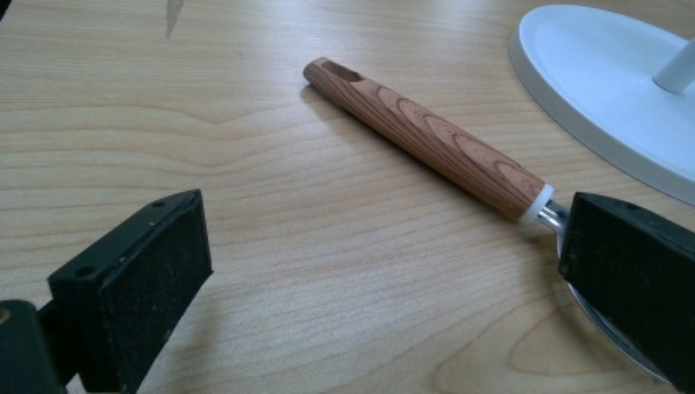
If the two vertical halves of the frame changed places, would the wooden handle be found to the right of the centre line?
no
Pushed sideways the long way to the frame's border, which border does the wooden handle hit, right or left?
left
